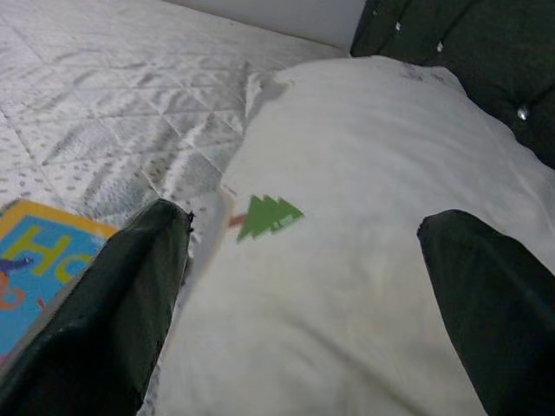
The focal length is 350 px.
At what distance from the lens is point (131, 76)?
0.632m

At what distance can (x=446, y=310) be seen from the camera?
0.091 meters

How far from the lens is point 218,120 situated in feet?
1.929

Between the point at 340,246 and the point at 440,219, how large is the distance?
0.102 m

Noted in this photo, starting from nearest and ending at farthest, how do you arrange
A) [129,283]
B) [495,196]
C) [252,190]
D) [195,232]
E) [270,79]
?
[129,283]
[495,196]
[252,190]
[195,232]
[270,79]

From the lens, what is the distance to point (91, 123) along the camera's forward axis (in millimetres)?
478

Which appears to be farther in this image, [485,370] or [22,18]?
[22,18]

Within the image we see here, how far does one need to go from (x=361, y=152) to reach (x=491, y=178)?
8.5 cm

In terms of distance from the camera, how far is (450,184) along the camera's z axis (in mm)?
222

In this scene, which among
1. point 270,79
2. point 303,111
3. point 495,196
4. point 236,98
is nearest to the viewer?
point 495,196

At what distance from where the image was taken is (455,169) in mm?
234

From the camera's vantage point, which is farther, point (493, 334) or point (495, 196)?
point (495, 196)

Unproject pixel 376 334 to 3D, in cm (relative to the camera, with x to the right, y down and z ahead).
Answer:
(4.5, 5.9, 16.3)

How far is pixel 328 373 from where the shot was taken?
0.527ft

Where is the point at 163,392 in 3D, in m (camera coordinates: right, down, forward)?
(-0.063, 0.103, 0.197)

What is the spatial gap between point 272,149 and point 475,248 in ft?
0.730

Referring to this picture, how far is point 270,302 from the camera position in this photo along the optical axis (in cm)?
18.5

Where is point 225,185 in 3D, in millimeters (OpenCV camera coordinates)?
(-45, -18, 307)

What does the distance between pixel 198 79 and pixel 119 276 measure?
0.706 m

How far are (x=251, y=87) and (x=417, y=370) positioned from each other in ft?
2.241

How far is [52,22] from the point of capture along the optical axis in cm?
75.3

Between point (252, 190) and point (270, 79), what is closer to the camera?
point (252, 190)

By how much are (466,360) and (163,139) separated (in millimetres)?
479
